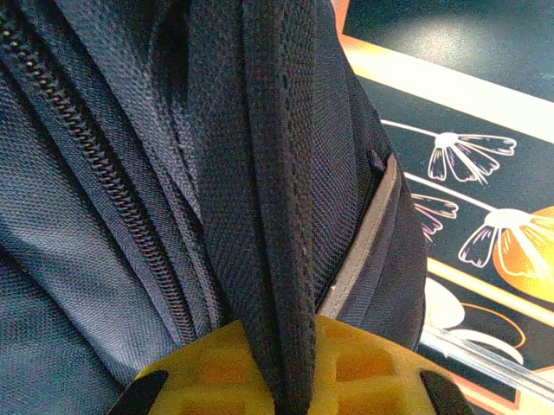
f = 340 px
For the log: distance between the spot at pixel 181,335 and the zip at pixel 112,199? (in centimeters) That's roughly 5.2 centimeters.
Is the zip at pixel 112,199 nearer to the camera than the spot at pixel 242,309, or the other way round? The spot at pixel 242,309.
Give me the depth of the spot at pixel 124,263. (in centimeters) Around 11.0 centimeters.
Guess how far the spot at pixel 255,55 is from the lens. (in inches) Maybe 2.7 inches.
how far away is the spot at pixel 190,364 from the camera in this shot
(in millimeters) Somewhere near 69 millimeters.
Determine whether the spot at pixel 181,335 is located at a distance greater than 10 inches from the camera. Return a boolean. false
